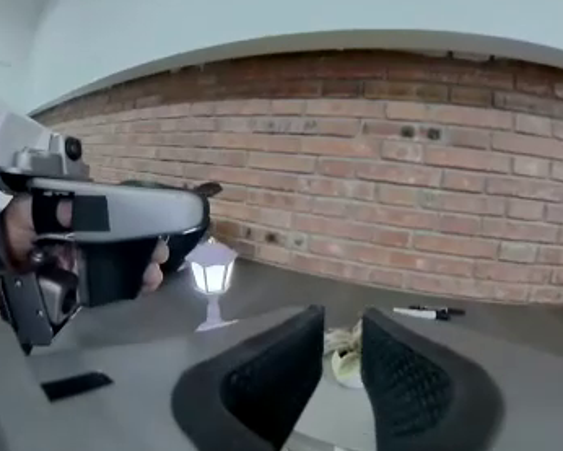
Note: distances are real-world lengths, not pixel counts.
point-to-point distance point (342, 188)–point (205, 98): 24.7in
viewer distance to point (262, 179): 31.3in
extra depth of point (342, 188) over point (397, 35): 9.4in
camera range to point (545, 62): 12.0in
